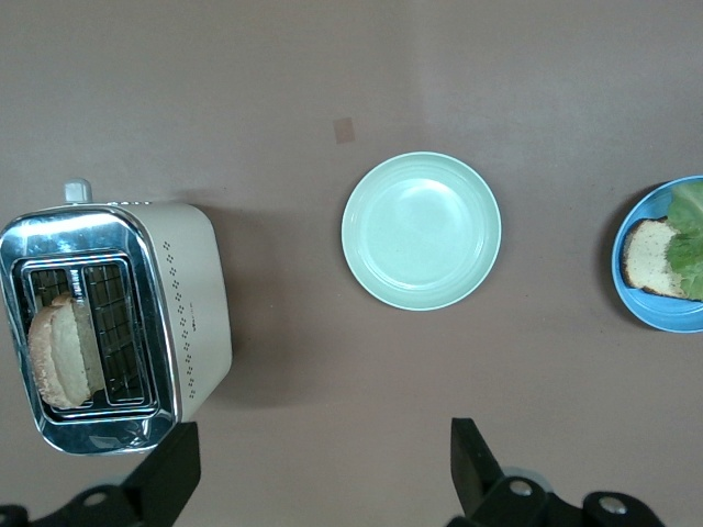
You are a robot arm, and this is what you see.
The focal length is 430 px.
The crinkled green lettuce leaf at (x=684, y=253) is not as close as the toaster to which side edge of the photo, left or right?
left
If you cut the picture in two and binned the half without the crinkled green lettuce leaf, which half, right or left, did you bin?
left
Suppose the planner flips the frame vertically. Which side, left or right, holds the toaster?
left
